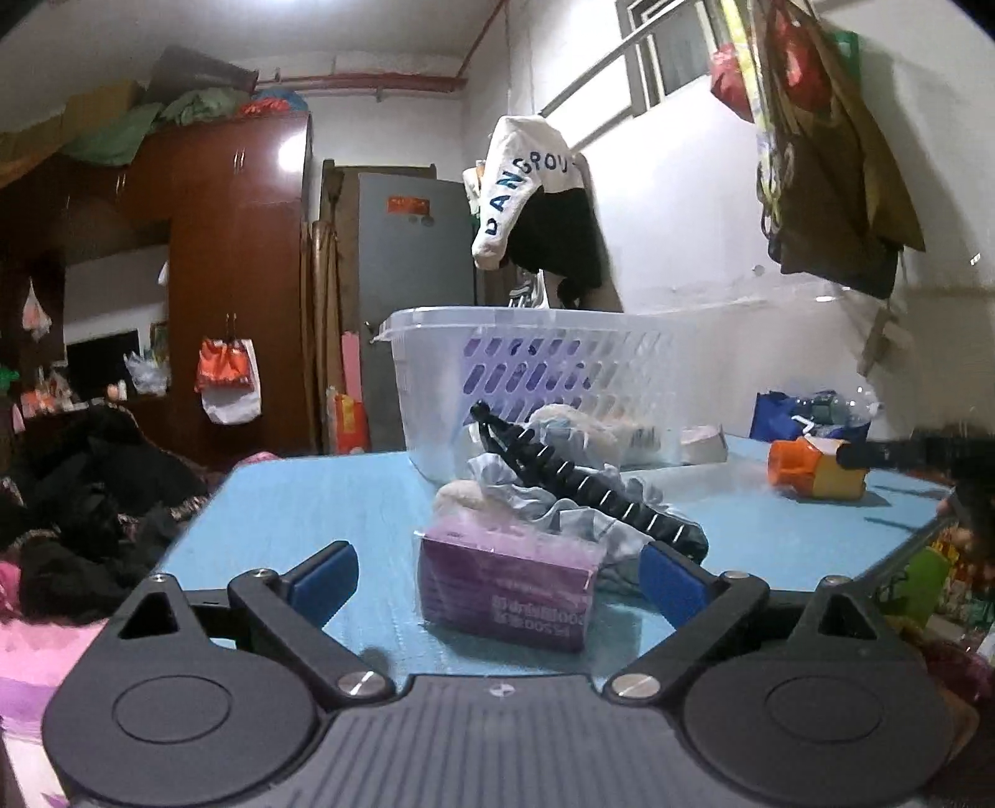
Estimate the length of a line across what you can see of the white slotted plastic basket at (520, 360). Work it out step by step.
Real span ~ 23.2 cm
Opposite edges: (399, 402), (672, 339)
Apparent span = sqrt((672 - 399)**2 + (402 - 339)**2) = 280 px
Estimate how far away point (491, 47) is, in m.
2.067
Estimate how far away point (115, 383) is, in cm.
199.5
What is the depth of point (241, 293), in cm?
207.1
